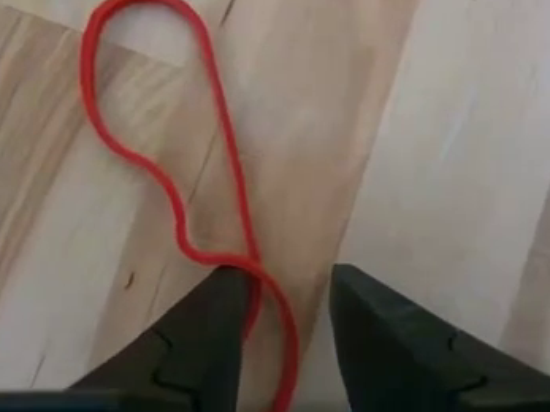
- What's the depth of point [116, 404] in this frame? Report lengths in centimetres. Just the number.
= 3.4
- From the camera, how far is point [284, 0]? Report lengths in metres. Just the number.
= 0.103
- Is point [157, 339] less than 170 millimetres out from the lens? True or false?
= True.
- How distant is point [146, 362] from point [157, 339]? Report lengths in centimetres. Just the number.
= 0.7
